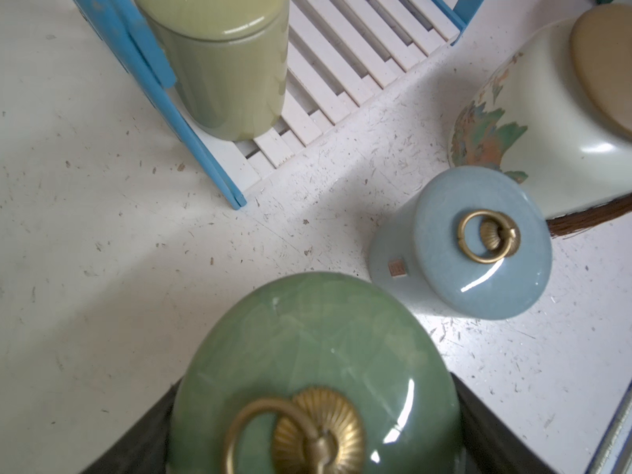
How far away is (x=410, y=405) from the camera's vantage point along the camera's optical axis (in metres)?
0.066

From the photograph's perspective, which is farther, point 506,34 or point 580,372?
point 506,34

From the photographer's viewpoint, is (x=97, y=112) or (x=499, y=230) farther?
(x=97, y=112)

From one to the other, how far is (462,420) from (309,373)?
49 millimetres

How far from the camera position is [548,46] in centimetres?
16.6

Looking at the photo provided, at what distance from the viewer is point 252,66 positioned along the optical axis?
5.81 inches

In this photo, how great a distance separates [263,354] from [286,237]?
149mm

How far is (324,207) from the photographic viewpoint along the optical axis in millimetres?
221

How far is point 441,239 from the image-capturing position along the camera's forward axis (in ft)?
0.433

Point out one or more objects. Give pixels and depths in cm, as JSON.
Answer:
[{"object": "small square stamp", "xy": [397, 269], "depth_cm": 15.9}, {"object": "sage green jar", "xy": [311, 348], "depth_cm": 6.6}]

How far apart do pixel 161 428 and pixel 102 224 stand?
0.181m

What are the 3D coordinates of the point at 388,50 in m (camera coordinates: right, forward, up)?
(0.069, 0.248, 0.165)

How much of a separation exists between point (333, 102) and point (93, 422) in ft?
0.897

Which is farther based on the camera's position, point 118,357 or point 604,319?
point 604,319

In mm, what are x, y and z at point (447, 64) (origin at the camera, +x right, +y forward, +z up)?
(138, 274, 169)

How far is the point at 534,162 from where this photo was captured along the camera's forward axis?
178 mm

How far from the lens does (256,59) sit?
14.6 centimetres

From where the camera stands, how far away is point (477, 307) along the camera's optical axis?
129 mm
